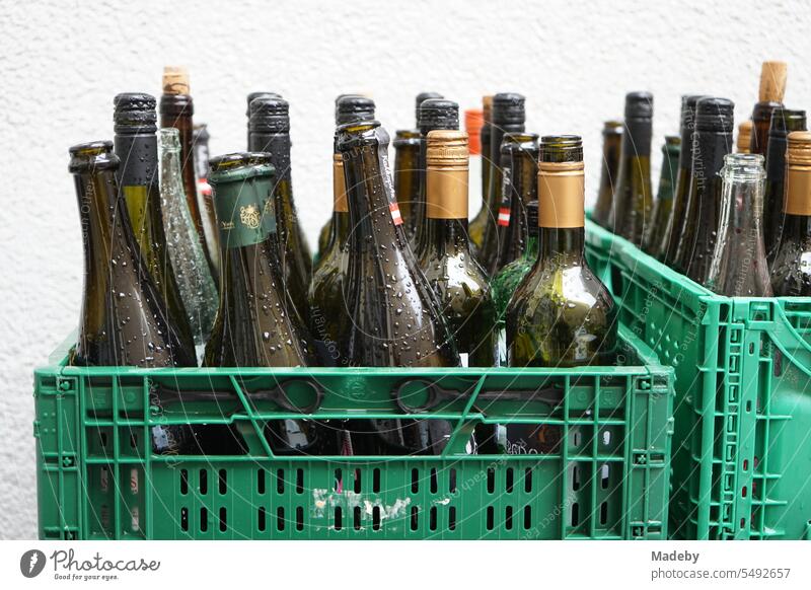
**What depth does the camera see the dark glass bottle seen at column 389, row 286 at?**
approximately 1.032 meters

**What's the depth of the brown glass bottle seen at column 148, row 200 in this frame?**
approximately 1.091 meters

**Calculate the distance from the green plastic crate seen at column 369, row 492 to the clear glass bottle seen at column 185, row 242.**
approximately 0.364 meters

